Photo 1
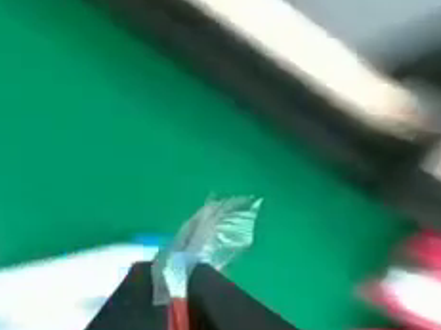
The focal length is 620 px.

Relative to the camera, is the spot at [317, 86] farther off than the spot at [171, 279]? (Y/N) Y
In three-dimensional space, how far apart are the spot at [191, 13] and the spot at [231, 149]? About 54mm
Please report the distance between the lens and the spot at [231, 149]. About 247mm
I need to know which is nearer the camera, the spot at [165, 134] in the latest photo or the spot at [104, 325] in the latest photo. The spot at [104, 325] in the latest photo
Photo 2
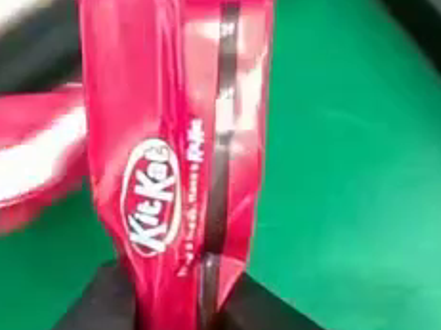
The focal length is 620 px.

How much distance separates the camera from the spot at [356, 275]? About 177mm
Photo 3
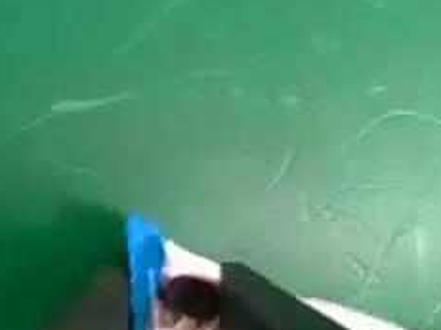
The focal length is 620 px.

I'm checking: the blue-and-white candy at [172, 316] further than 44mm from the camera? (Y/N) Y
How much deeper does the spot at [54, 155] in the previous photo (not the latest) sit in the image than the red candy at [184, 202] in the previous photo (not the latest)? About 80mm
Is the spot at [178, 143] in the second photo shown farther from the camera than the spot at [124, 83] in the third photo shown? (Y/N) N
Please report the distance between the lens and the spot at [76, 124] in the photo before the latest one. About 164mm
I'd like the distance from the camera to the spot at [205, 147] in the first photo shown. About 245mm
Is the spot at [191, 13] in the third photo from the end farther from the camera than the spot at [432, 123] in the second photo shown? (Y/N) Y
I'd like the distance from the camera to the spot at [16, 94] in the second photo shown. About 169mm
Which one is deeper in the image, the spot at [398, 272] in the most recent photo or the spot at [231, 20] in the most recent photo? The spot at [398, 272] in the most recent photo
